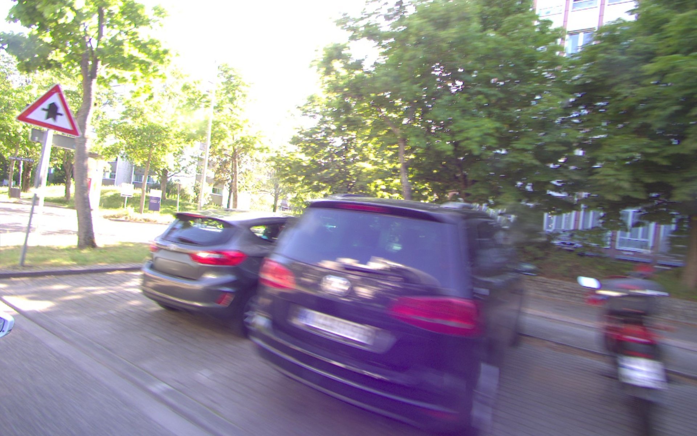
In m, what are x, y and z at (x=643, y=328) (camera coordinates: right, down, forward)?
(2.40, 0.79, 2.94)

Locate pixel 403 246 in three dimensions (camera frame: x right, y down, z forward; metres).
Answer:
(0.34, 0.11, 2.30)

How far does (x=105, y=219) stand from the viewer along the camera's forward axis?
75.2 ft

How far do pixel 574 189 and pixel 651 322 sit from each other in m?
8.63

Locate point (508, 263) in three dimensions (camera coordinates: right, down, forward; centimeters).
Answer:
(159, 34, 358)

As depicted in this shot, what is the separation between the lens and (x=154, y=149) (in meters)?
22.6

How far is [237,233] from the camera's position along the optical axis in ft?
13.8

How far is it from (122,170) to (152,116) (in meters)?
42.8

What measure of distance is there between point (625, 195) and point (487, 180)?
11.5ft

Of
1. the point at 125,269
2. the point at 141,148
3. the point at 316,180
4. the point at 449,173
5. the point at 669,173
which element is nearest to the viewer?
the point at 125,269

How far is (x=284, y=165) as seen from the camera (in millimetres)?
16282

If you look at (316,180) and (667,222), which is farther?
(316,180)

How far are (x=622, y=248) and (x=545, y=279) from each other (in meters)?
14.0

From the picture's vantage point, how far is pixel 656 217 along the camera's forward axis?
1013 cm

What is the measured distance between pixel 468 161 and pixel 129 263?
1030cm

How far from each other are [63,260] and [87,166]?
8.69 feet

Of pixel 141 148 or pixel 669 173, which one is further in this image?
pixel 141 148

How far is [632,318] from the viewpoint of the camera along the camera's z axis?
9.52 ft

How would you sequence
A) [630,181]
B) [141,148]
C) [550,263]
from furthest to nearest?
[141,148] → [550,263] → [630,181]

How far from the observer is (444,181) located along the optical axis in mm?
13681

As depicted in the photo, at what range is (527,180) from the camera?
12.0 metres

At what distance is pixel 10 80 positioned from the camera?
1369 inches

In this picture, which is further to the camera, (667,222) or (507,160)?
(667,222)
